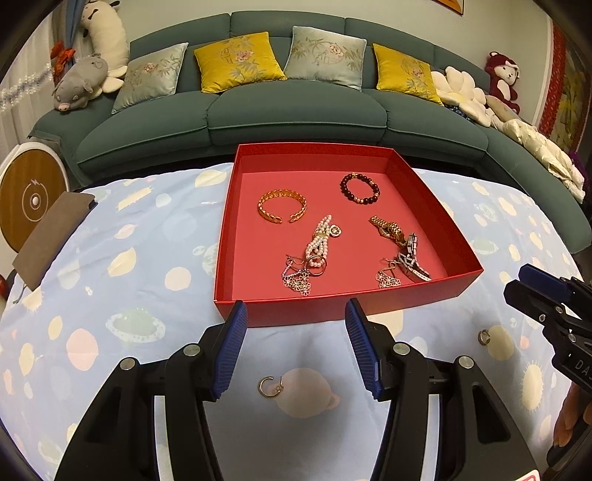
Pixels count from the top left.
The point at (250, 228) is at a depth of 25.5 cm.
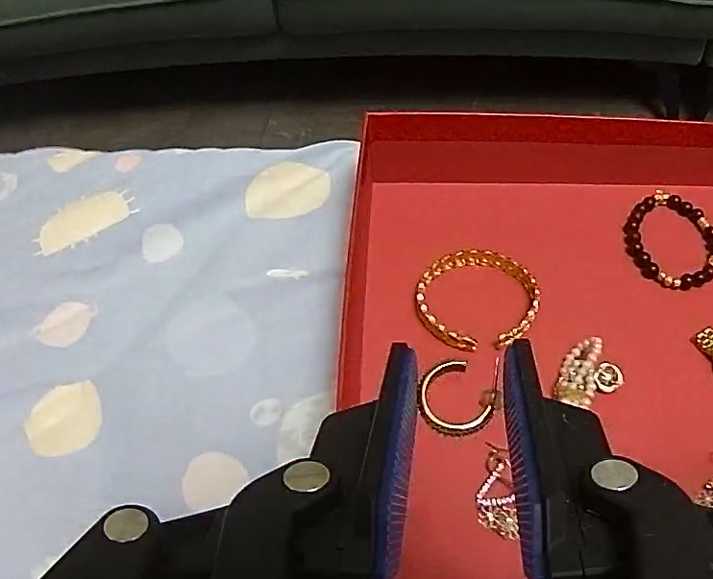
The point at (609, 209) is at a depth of 31.8 cm.
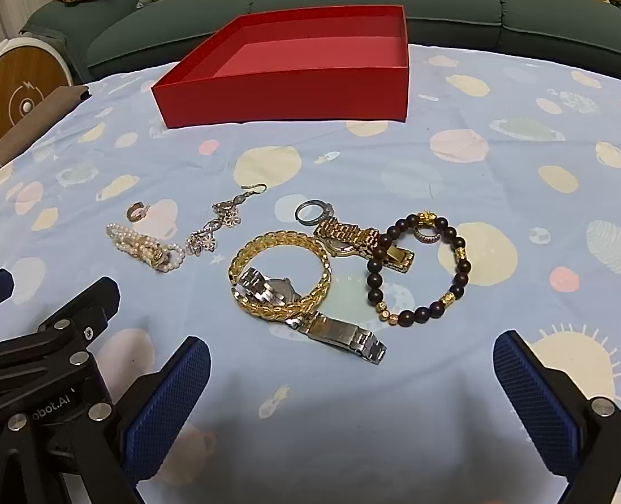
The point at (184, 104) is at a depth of 30.0 cm.
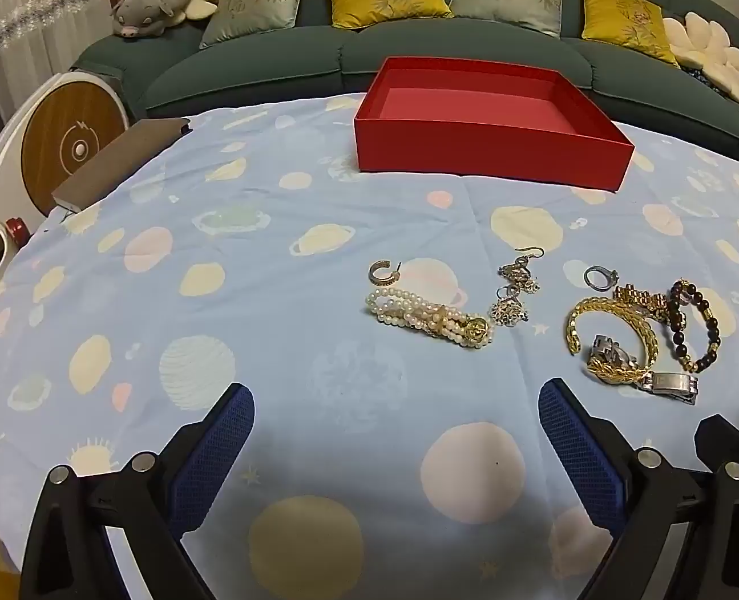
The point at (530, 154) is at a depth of 25.0 cm.
